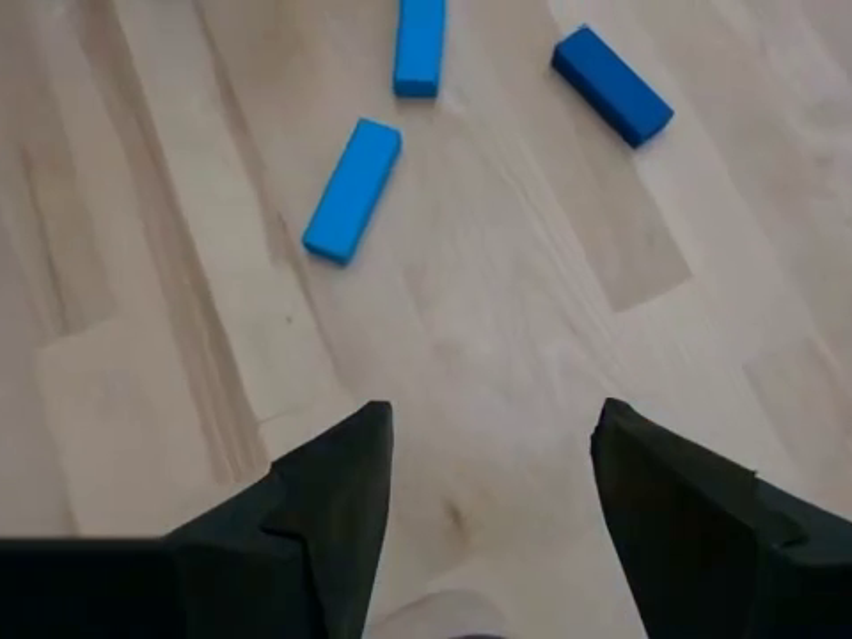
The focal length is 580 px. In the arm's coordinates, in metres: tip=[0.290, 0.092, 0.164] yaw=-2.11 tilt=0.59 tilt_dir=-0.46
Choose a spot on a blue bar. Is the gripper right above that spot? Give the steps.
Blue bar: pixel (338, 224)
Going straight down, the gripper lands at: (485, 444)
Gap right in the image ≈ -0.073 m
Gap up in the image ≈ 0.109 m
Image right, in the arm's axes = (cos(yaw), sin(yaw)) = (cos(-2.11), sin(-2.11)) = (-0.513, -0.858)
Image up, in the arm's axes = (-sin(yaw), cos(yaw)) = (0.858, -0.513)
Move = gap right × image right + gap up × image up = -0.073 × (-0.513, -0.858) + 0.109 × (0.858, -0.513) = (0.131, 0.007) m
Target = tip + move = (0.290, 0.092) + (0.131, 0.007) = (0.421, 0.099) m
Distance to move = √(0.131² + 0.007²) = 0.131 m
Lined up (within 0.02 m)? 0.131 ≥ 0.02, so no
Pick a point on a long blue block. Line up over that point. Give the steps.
Long blue block: pixel (629, 105)
Going straight down, the gripper lands at: (485, 444)
Gap right in the image ≈ 0.080 m
Gap up in the image ≈ 0.178 m
Image right, in the arm's axes = (cos(yaw), sin(yaw)) = (cos(-2.11), sin(-2.11)) = (-0.513, -0.858)
Image up, in the arm's axes = (-sin(yaw), cos(yaw)) = (0.858, -0.513)
Move = gap right × image right + gap up × image up = 0.080 × (-0.513, -0.858) + 0.178 × (0.858, -0.513) = (0.112, -0.160) m
Target = tip + move = (0.290, 0.092) + (0.112, -0.160) = (0.402, -0.068) m
Distance to move = √(0.112² + (-0.160)²) = 0.195 m
Lined up to begin with (within 0.02 m)? 0.195 ≥ 0.02, so no
